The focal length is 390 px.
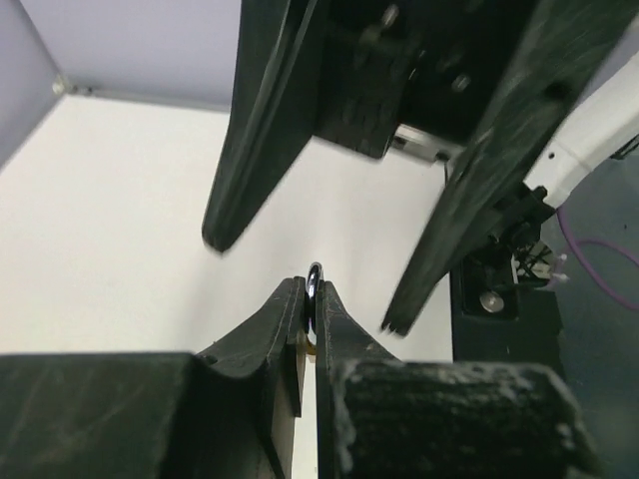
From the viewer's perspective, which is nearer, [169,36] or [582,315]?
[582,315]

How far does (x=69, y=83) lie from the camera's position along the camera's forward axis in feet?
2.489

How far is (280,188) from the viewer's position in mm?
607

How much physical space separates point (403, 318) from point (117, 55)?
801mm

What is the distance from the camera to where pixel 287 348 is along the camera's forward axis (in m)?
0.086

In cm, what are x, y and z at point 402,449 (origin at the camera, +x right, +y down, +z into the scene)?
(0.6, 1.6, 3.0)

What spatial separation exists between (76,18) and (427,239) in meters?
0.805

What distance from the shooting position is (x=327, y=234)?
56.3cm

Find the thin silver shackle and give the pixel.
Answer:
(316, 274)

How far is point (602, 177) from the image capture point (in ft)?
2.127

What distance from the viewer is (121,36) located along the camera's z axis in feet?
2.213

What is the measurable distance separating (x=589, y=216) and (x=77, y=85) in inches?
37.33

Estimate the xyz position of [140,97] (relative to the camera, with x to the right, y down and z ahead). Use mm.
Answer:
(-351, -279, 740)

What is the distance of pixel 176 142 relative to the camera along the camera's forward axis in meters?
0.658

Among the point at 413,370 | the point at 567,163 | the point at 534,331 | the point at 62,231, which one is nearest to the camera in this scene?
the point at 413,370

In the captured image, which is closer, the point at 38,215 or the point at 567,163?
the point at 567,163

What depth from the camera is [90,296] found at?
0.492 m

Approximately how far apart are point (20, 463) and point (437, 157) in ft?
0.571
